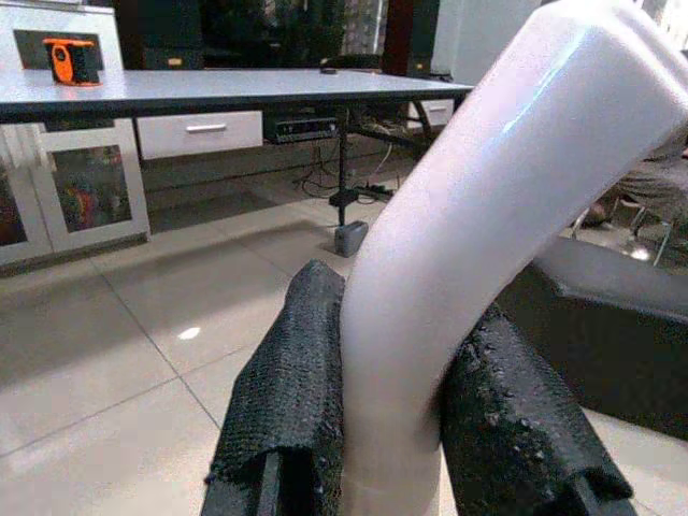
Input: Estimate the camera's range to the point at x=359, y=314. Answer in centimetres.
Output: 7.0 cm
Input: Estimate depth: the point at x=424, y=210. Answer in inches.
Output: 2.6 in
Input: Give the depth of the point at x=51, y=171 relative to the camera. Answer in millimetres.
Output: 1362 mm
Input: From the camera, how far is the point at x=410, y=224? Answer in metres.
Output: 0.067 m
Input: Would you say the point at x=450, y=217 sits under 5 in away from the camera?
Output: Yes
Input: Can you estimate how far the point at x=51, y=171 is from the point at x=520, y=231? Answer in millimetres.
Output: 1623 mm
